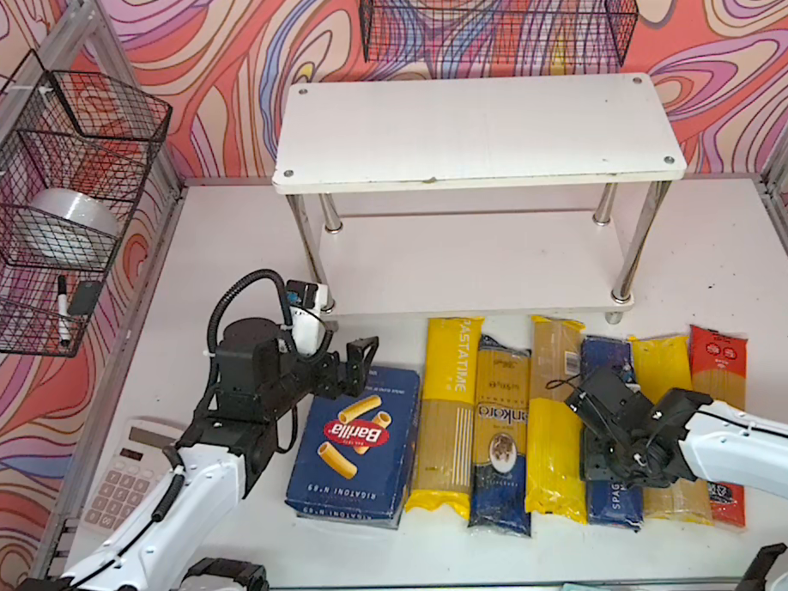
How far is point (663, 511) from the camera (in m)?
0.817
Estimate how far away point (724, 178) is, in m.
1.291
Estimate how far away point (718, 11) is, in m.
1.030
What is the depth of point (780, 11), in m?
1.025
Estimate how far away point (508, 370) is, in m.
0.951
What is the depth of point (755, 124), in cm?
120.4
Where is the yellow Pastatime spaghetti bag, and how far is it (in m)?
(446, 425), 0.892 m
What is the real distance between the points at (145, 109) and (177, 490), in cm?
55.7
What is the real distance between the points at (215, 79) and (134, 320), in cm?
44.0
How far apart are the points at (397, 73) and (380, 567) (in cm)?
77.3
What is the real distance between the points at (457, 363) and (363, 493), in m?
0.241
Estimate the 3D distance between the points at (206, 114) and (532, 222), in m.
0.625
